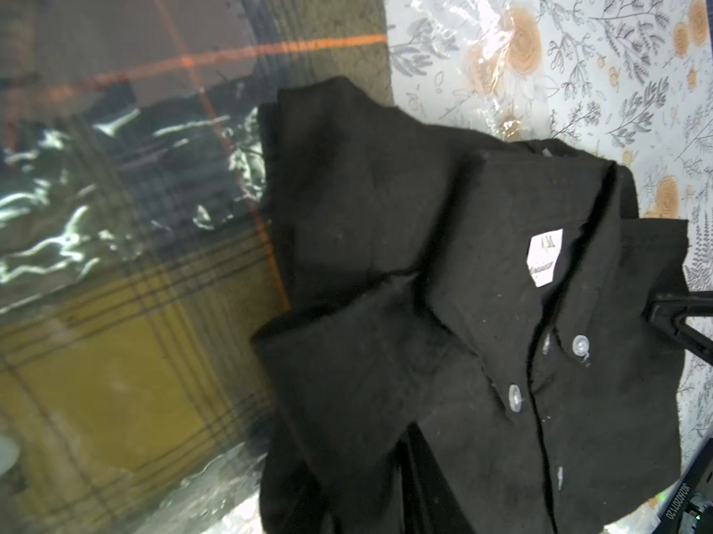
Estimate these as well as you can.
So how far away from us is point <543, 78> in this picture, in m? 0.198
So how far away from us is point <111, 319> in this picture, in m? 0.075
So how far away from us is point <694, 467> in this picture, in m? 0.321
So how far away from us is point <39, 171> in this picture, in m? 0.066
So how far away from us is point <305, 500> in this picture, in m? 0.065
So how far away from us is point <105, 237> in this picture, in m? 0.072
